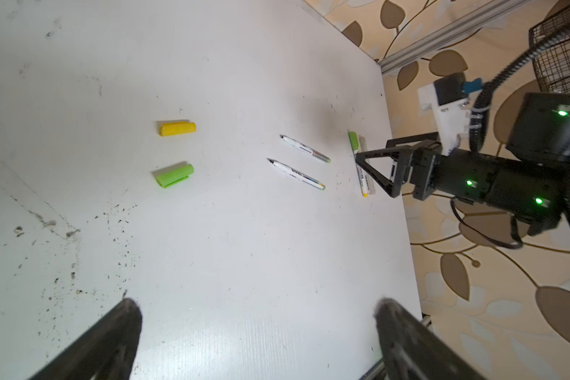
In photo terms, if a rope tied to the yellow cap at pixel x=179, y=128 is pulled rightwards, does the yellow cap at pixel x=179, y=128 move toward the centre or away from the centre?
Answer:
Toward the centre.
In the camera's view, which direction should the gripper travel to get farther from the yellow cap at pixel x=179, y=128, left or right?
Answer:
Right.
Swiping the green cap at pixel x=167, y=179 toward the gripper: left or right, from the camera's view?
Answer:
Right.
